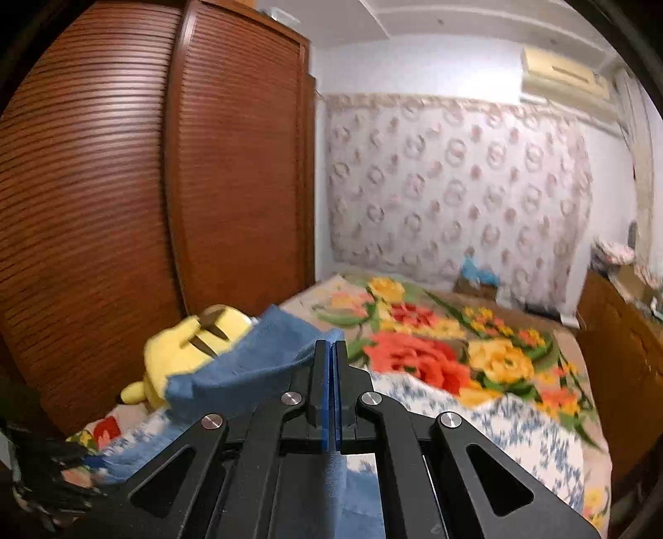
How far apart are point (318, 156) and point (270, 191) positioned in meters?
1.168

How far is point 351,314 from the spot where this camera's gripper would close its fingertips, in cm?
107.0

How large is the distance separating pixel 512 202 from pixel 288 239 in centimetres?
162.7

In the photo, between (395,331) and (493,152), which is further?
(493,152)

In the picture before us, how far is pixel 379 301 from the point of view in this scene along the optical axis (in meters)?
1.322

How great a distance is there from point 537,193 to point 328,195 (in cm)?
178.0

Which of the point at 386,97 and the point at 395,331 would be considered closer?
the point at 395,331

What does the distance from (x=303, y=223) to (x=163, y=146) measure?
86.2 centimetres

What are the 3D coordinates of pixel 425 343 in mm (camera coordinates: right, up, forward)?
(390, -255, 1001)

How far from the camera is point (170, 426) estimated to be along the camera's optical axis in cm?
34.4

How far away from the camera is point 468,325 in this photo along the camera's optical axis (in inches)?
44.00

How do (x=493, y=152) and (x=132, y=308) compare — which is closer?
(x=132, y=308)

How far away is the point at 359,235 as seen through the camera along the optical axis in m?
2.262

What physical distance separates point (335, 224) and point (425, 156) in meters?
1.015

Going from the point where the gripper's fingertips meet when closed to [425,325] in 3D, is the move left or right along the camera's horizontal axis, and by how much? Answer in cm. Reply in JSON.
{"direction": "right", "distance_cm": 43.1}

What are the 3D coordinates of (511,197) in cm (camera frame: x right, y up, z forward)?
(134.2, 62.7, 151.4)

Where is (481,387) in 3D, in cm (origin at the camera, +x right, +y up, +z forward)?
(52.6, -37.1, 74.1)

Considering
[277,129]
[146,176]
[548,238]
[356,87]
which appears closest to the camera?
[146,176]

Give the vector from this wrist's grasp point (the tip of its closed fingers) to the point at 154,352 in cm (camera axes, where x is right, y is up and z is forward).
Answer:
(-48.7, -15.9, 44.7)

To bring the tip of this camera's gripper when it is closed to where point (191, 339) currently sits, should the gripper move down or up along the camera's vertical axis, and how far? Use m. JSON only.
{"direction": "down", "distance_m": 0.131}

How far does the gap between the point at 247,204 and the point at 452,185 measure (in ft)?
4.967

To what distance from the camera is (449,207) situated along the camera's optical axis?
1.807m

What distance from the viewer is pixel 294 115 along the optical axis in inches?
44.40

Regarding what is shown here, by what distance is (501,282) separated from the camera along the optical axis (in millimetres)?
1742

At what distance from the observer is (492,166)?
59.55 inches

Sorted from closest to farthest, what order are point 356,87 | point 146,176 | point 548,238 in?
point 146,176, point 548,238, point 356,87

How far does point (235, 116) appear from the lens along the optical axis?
0.840 metres
